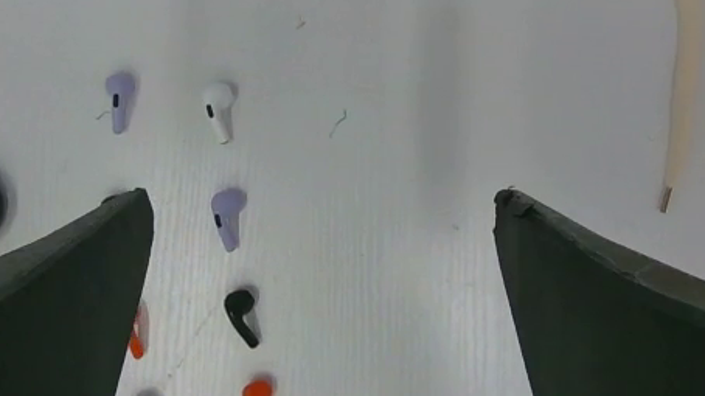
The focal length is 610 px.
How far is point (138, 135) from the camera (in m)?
0.344
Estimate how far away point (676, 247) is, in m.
0.312
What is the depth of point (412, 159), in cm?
32.7
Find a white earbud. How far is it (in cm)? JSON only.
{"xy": [216, 97], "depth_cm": 33.8}
